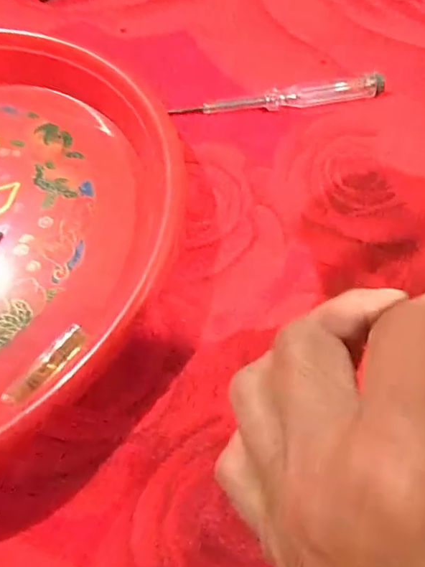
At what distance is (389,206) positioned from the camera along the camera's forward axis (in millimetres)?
247

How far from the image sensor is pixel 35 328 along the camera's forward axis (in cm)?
22.6

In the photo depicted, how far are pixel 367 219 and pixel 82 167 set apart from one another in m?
0.16

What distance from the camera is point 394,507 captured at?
0.10 meters

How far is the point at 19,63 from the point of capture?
28.8 cm

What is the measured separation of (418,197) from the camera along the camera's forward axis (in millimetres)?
248

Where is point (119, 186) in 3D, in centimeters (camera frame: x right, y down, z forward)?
(-4.9, -5.2, 25.7)

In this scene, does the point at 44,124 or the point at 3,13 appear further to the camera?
the point at 3,13

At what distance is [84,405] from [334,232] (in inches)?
5.43

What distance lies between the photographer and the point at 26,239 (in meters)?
0.25

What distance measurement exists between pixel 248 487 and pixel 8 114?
0.812ft

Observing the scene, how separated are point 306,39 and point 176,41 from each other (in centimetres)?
8.9

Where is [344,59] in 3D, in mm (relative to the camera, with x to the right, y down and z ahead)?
(87, -148, 301)

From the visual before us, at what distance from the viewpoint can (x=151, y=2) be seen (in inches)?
13.28

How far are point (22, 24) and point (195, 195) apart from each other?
20.5 centimetres

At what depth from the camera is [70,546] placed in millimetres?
190

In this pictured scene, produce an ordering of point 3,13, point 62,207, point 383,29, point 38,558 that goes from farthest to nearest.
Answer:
point 3,13 → point 383,29 → point 62,207 → point 38,558

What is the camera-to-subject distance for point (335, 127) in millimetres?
272

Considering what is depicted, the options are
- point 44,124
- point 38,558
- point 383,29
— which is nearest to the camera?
point 38,558

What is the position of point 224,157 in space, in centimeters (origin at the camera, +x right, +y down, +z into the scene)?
(0.7, -7.2, 27.0)

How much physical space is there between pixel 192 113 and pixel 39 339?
152mm

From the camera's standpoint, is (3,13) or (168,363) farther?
(3,13)

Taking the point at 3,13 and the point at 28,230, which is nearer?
the point at 28,230
